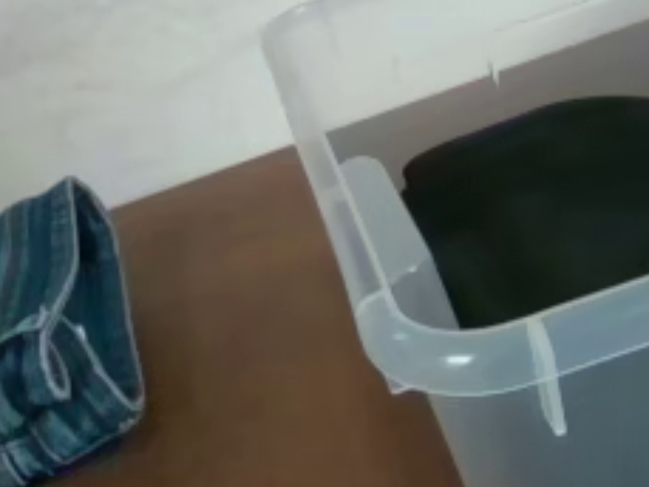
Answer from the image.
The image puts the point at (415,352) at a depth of 7 in.
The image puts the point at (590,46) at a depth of 17 in.
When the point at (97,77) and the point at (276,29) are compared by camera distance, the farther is the point at (97,77).
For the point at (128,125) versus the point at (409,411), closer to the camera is the point at (409,411).
